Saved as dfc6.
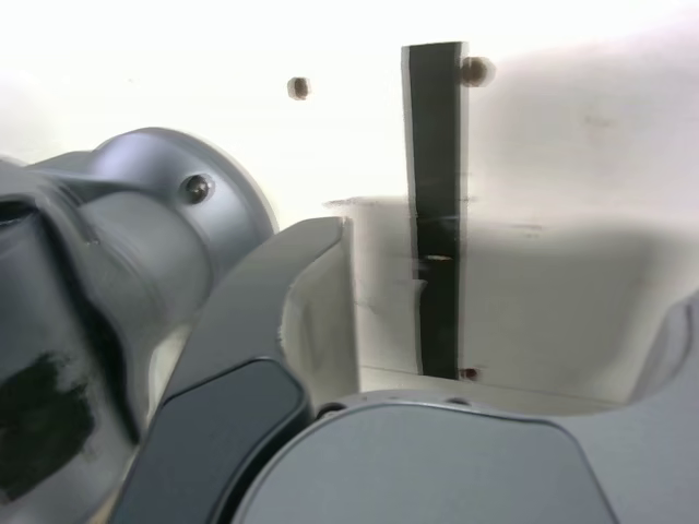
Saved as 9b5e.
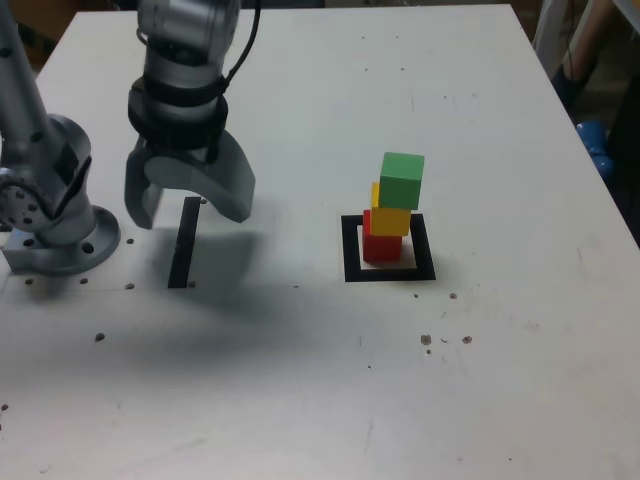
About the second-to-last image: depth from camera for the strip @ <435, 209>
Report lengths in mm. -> I'd estimate 170 mm.
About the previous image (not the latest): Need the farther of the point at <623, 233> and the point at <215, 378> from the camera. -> Farther: the point at <623, 233>
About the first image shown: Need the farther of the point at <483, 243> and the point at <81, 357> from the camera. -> It would be the point at <483, 243>.
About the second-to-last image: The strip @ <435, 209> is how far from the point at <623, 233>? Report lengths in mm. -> Just about 68 mm.
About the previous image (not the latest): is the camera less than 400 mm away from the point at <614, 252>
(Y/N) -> Y
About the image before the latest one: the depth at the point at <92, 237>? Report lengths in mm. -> Somewhere near 146 mm.
